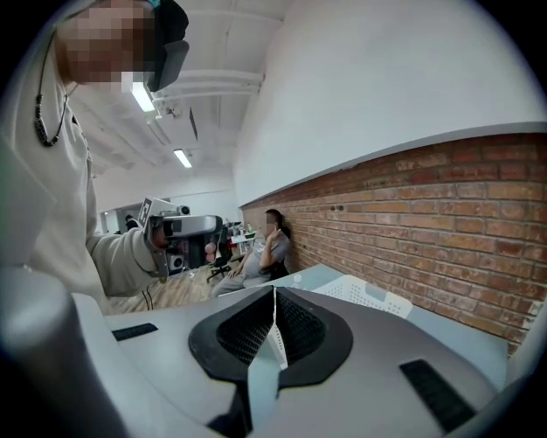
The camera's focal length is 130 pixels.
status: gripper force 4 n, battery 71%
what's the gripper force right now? the gripper force is 4 n.
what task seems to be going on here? someone seems to be operating hand-held grippers at a table, though nothing is clearly being picked up yet.
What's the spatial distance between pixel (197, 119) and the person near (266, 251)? around 2938 mm
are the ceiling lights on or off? the ceiling lights are on.
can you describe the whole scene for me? it's an indoor room with a brick and white wall along the right and a light-coloured table holding a white container with holes in it. a person in a light top and a cap stands close by on the left with a grey device in hand, while someone else sits further back. black gripper jaws fill the bottom of the view.
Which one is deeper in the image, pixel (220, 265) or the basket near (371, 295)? pixel (220, 265)
